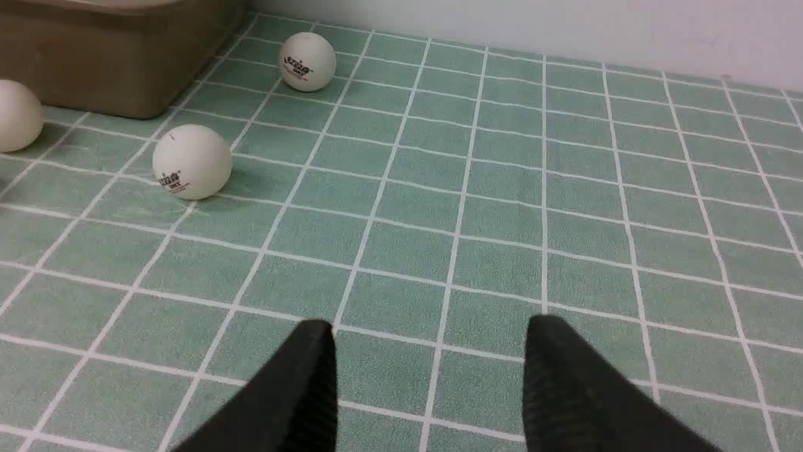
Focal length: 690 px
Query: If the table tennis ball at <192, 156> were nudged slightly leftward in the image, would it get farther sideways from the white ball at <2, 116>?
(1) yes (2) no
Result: (2)
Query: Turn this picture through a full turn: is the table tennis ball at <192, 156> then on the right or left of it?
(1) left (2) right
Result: (1)
